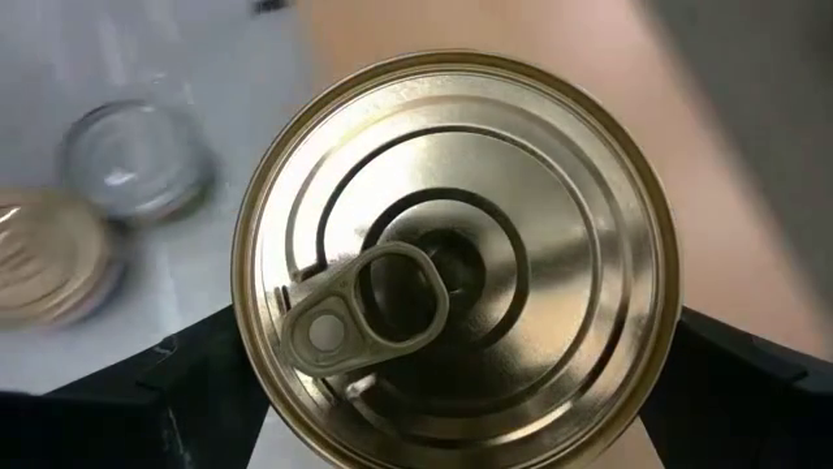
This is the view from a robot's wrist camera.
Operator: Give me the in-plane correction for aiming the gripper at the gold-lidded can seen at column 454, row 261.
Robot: 0.2 centimetres to the left, then 1.8 centimetres up
